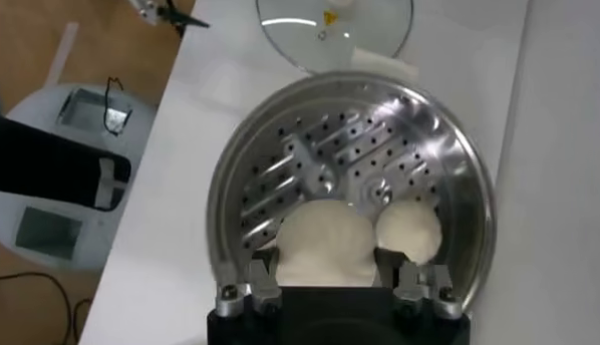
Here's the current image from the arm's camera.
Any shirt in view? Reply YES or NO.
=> NO.
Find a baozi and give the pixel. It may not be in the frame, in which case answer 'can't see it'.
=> (325, 245)
